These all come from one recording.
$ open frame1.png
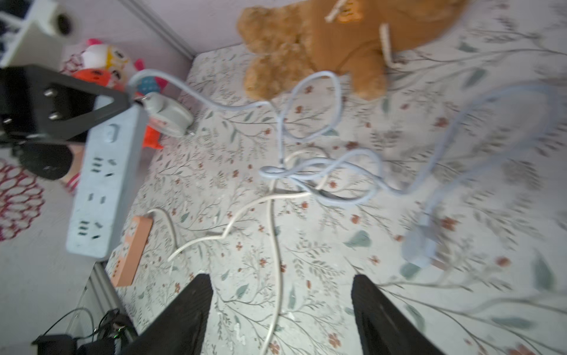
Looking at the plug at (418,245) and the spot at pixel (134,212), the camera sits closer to the plug at (418,245).
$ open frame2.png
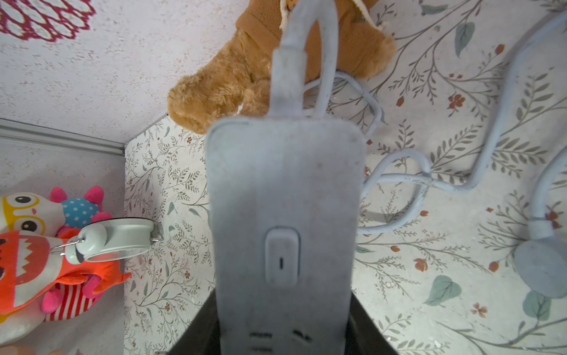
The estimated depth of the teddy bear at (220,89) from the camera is 258mm.
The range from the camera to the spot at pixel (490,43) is 187mm.
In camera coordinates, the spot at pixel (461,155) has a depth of 191mm.
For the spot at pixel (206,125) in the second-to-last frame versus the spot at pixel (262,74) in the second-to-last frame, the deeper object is the spot at pixel (206,125) in the second-to-last frame.
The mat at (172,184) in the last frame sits 442mm from the camera.
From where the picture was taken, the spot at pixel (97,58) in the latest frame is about 345mm away.
